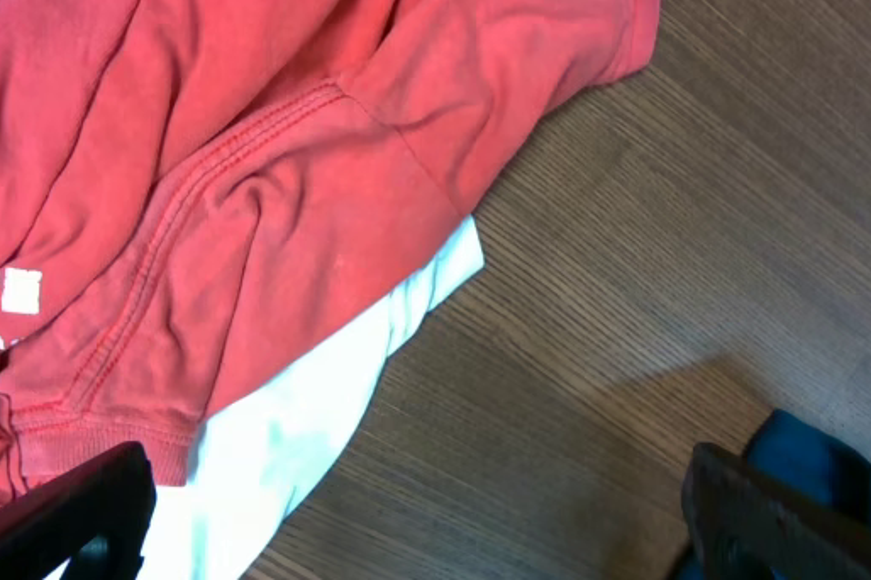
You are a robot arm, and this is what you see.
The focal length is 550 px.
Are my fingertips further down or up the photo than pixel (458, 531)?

up

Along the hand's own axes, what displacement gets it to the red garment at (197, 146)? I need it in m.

left by 0.071 metres, then up by 0.032 metres, then forward by 0.104 metres

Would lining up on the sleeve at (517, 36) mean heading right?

yes

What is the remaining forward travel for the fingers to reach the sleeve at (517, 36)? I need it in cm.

13.6 centimetres

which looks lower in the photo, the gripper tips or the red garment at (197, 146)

the gripper tips

